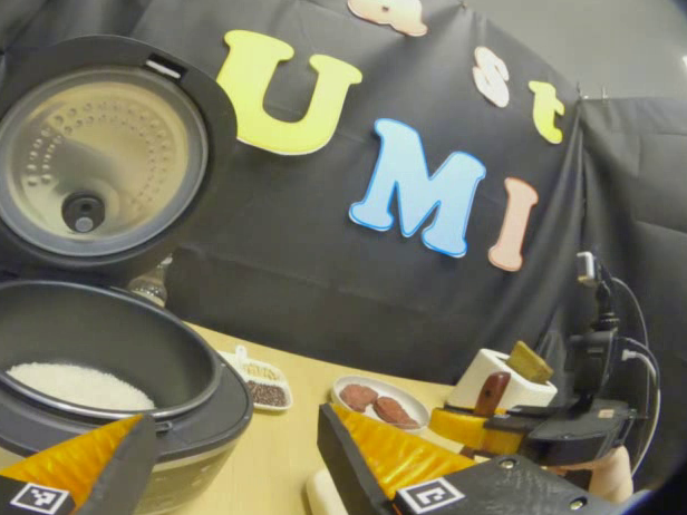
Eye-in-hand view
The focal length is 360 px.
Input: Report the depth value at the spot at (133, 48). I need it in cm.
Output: About 19.7 cm.
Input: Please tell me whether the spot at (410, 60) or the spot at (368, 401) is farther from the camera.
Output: The spot at (410, 60).
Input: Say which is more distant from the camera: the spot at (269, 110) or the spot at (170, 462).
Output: The spot at (269, 110).
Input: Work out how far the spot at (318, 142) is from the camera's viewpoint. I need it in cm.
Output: About 79.2 cm.
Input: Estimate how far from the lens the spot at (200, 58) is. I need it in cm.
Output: About 67.0 cm.
